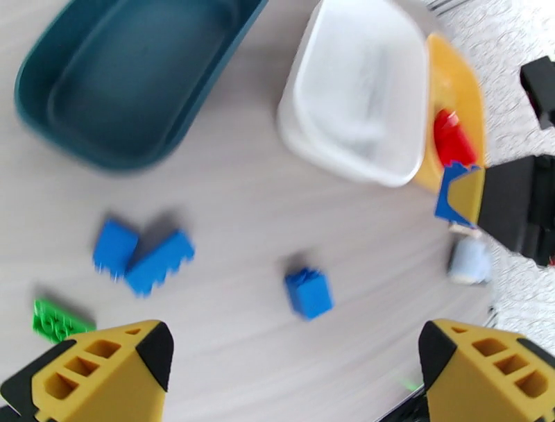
**Question:** the camera and the green plate at (58, 321) more than 40 centimeters apart? True or false?
**Answer:** False

**Question:** If you measured from the camera, how much farther would point (480, 315) be than point (89, 133)? Use cm.
**Answer:** 29.0 centimeters

**Question:** how far is it point (176, 393) to the lone blue brick at (308, 293)
Use cm.
**Answer:** 17.1 centimeters

